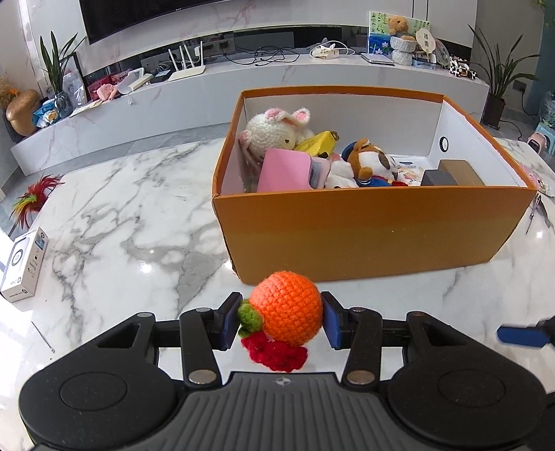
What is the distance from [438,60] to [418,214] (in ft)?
5.52

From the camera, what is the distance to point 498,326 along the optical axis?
197 millimetres

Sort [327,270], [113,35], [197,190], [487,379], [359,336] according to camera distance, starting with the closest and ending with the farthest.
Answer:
[487,379], [359,336], [327,270], [197,190], [113,35]

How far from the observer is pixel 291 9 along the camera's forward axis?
1.14 metres

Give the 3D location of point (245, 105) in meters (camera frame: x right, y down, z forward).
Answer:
(-0.043, -0.161, 0.335)

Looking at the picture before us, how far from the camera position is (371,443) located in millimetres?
37

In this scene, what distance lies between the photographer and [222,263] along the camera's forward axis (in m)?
0.29

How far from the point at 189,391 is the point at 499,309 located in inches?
12.30

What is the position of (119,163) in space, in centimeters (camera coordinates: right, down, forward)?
(-32.2, -12.9, 47.1)

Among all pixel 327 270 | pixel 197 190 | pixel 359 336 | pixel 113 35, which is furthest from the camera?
pixel 113 35

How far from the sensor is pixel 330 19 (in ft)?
3.87

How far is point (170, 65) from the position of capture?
1.30 metres

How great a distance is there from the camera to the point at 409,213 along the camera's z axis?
0.19m

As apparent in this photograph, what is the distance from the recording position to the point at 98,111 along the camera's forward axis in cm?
125.1

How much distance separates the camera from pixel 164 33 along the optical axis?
3.867 ft

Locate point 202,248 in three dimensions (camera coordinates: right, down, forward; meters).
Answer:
(-0.086, 0.027, 0.304)

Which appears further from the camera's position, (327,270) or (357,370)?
(327,270)

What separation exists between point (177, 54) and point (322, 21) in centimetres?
85.1

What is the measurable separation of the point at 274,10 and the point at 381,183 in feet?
4.73

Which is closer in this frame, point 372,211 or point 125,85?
point 372,211

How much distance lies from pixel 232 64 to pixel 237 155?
1.30 metres

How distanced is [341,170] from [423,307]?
16.1 centimetres

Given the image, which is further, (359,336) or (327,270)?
(327,270)
